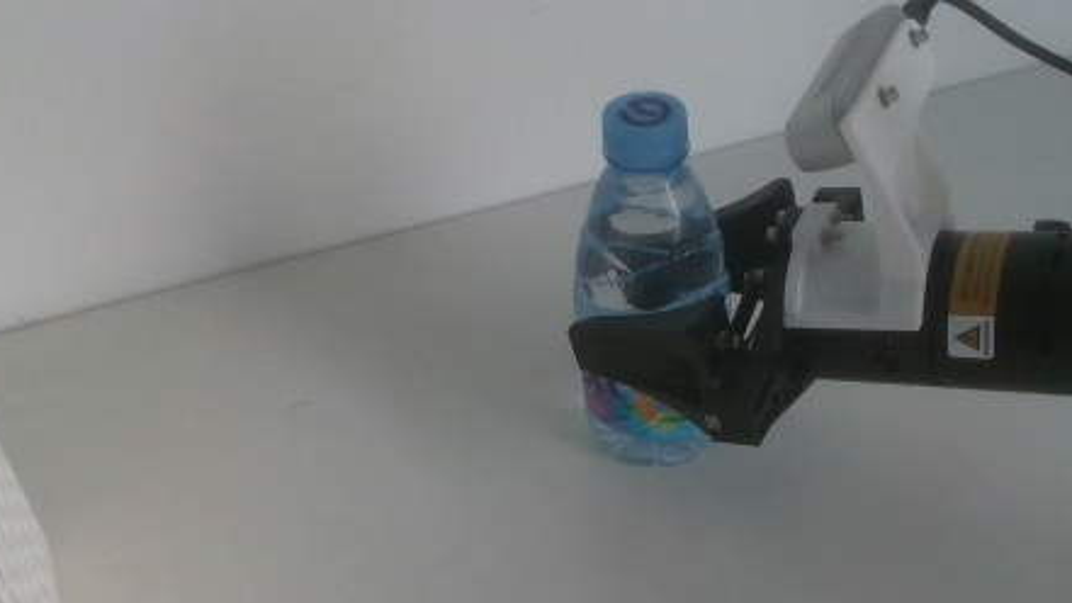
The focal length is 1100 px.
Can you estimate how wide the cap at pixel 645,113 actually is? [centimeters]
3.0 centimeters.
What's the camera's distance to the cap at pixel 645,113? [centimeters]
39.8 centimeters.
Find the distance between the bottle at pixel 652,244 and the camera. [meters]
0.417 meters.
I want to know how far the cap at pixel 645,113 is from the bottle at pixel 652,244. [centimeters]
4.8 centimeters.
